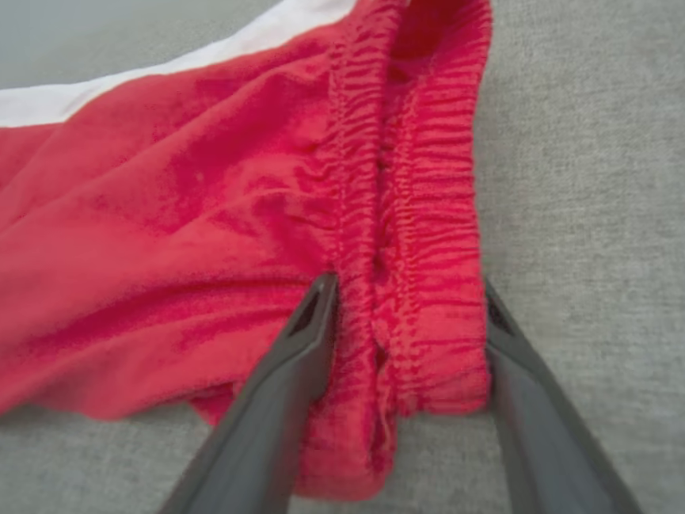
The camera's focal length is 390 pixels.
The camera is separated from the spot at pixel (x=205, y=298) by 115mm.
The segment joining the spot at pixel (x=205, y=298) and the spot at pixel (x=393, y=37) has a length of 88mm.
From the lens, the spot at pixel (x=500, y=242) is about 95mm away.
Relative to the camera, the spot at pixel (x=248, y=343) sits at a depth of 105mm.
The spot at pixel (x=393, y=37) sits 103mm from the camera.
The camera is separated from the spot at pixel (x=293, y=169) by 117mm.
